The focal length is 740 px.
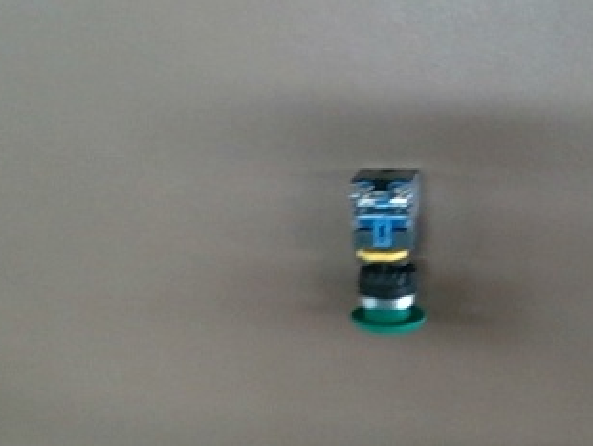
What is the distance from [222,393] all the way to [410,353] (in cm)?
11.3

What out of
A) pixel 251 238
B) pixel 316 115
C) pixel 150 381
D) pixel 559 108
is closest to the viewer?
pixel 559 108

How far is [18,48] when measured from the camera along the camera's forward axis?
0.417 m

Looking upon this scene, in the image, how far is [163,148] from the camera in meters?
0.410

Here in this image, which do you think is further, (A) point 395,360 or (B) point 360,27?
(A) point 395,360

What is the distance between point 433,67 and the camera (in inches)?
14.37

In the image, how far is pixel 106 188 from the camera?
42.3 cm

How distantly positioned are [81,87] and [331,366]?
8.08 inches

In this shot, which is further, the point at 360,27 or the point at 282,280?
the point at 282,280

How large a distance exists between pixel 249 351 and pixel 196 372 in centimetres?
3.6

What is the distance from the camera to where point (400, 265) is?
0.367 m

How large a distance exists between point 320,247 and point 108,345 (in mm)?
143

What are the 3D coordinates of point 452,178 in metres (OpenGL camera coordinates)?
(0.081, 0.023, -0.376)

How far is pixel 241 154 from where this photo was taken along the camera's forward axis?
400mm

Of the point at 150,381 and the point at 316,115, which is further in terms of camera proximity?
the point at 150,381

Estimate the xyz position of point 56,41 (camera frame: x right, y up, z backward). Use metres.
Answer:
(-0.128, 0.098, -0.410)

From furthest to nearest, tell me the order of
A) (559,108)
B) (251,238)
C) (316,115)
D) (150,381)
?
1. (150,381)
2. (251,238)
3. (316,115)
4. (559,108)

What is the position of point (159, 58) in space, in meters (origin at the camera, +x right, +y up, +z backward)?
(-0.071, 0.087, -0.398)

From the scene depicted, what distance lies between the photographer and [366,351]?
1.343 ft

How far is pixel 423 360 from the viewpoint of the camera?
0.402 metres

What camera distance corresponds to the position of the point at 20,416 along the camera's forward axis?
1.554 feet

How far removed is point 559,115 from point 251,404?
0.235 metres

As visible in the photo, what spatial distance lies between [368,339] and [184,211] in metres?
0.123
